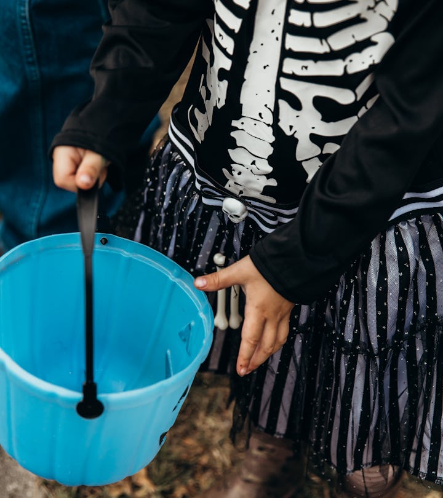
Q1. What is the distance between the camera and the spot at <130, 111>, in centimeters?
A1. 85.3 centimeters

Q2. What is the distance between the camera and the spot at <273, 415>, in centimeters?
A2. 105.5 centimeters

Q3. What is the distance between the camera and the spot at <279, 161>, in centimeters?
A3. 87.6 centimeters

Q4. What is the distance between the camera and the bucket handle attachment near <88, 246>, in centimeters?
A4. 77.1 centimeters

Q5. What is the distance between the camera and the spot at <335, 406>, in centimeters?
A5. 98.7 centimeters

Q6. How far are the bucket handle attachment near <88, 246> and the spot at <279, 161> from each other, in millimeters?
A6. 221 millimeters

